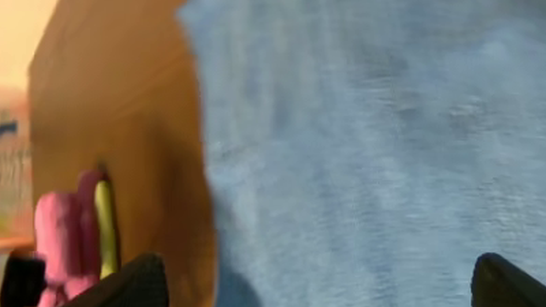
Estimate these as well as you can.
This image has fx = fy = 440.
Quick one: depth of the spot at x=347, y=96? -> 25.2cm
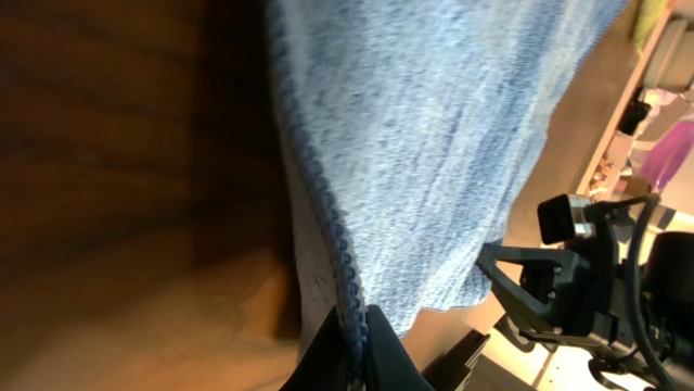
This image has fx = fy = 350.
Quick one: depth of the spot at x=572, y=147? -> 52.4cm
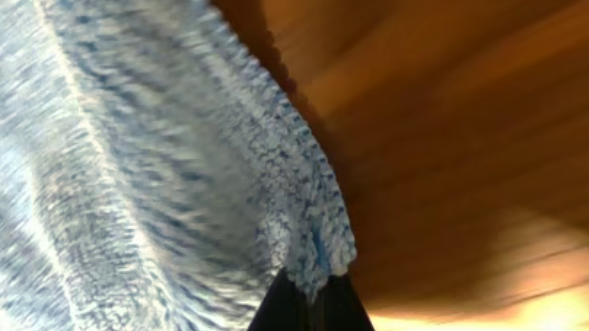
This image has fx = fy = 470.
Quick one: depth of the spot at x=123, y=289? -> 12.1cm
